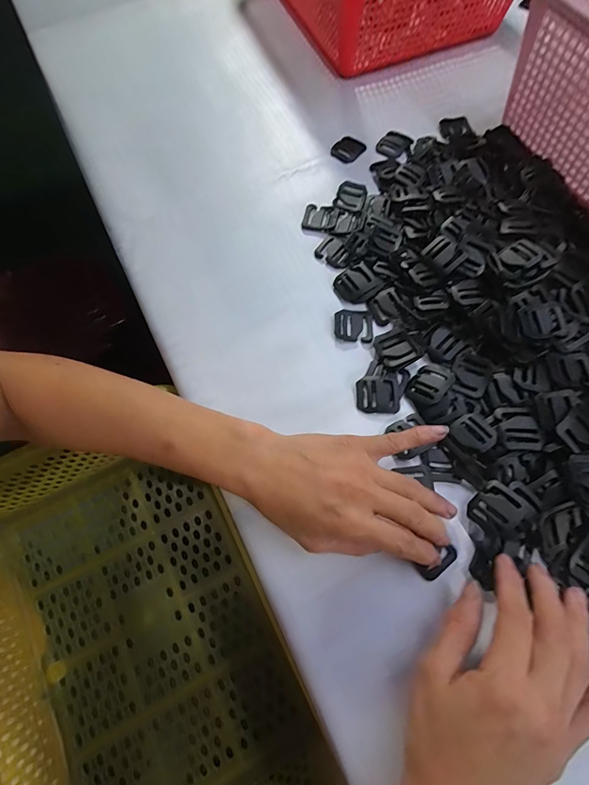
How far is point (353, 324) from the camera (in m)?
0.33
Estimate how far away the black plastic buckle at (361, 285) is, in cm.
34.6
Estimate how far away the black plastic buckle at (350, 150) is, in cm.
41.4
